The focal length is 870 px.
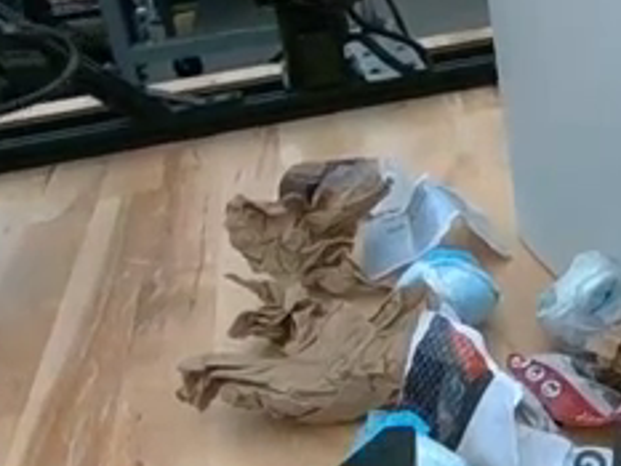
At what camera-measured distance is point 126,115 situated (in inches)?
28.56

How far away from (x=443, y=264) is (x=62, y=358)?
198 mm

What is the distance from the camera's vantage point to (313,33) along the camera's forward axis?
701 mm

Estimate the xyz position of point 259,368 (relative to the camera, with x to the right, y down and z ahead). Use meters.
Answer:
(-0.020, 0.058, 0.370)

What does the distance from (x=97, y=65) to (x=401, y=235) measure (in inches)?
13.73

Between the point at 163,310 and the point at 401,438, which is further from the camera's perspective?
the point at 163,310

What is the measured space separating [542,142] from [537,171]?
0.063ft

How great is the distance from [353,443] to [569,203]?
154mm

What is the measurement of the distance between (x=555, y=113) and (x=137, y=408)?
231 millimetres

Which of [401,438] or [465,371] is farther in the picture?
[465,371]

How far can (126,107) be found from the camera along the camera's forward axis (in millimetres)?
718

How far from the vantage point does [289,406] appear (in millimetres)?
347

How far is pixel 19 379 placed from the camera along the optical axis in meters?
0.441

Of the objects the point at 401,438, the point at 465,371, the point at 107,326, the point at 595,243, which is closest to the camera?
the point at 401,438

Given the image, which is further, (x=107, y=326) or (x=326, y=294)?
(x=107, y=326)

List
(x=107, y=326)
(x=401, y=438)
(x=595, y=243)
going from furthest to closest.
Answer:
(x=107, y=326)
(x=595, y=243)
(x=401, y=438)

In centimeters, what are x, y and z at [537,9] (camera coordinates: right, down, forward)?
(9.9, -9.7, 37.5)

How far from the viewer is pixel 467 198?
535mm

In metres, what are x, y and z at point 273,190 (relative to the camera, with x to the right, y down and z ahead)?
(-0.022, -0.028, 0.597)

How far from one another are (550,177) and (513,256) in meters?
0.063

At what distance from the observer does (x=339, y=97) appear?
718 millimetres

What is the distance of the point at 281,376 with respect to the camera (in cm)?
36.2

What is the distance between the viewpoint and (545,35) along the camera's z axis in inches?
14.78
